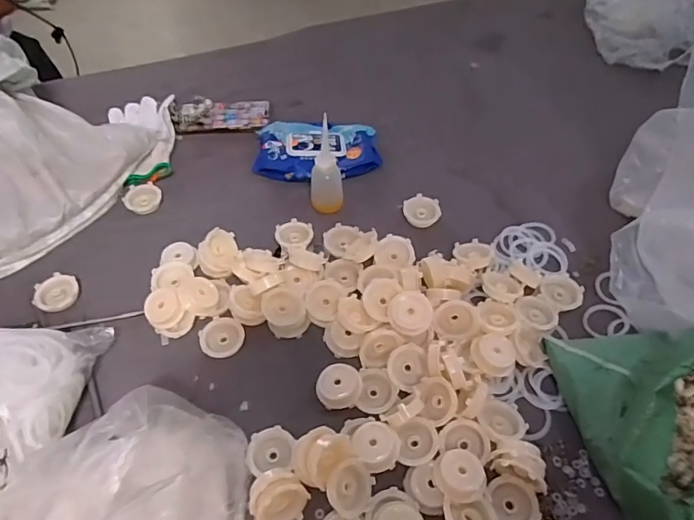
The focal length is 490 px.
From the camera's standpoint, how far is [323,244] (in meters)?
0.71

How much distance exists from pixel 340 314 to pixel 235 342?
0.454ft

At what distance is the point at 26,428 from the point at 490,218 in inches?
25.56

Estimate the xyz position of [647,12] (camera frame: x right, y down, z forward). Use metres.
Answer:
(0.618, -0.509, 1.010)

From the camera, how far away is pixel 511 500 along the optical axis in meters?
0.52

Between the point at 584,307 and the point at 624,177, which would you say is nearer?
the point at 584,307

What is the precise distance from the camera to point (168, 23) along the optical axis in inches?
94.51

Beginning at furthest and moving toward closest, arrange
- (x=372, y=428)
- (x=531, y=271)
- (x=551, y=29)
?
1. (x=551, y=29)
2. (x=531, y=271)
3. (x=372, y=428)

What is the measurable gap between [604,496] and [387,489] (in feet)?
0.74

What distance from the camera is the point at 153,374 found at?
0.61 meters

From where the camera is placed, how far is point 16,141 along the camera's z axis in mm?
712

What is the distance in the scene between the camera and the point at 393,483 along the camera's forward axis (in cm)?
52.2

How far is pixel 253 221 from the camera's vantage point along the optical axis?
2.483 ft

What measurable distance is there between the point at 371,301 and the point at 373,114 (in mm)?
551

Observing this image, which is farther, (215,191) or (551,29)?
(551,29)

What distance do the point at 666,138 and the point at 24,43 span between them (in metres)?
1.30

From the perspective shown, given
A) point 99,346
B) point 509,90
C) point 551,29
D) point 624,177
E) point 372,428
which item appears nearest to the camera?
point 372,428

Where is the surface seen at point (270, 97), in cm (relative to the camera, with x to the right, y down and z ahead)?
(-16.6, -35.2, 106.0)

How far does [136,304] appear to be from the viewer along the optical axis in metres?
0.66

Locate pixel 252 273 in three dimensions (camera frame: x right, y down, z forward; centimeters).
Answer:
(-12.0, 1.8, 62.7)

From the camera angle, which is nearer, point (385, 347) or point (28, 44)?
point (385, 347)

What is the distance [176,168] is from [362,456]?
1.771 ft

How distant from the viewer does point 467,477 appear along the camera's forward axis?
50.3cm
